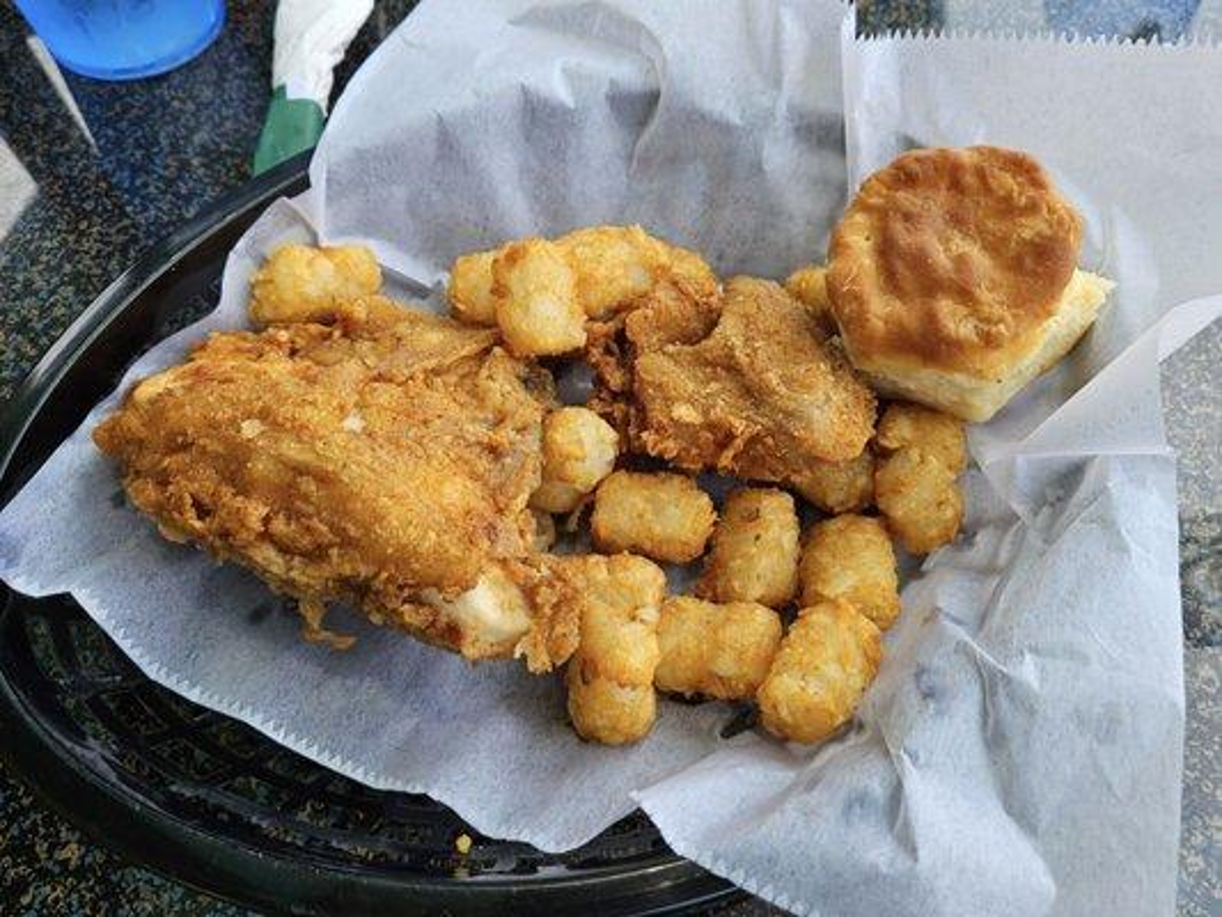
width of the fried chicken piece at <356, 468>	8 cm
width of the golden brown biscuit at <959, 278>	7 cm
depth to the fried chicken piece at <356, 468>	48 cm
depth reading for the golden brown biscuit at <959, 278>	50 cm
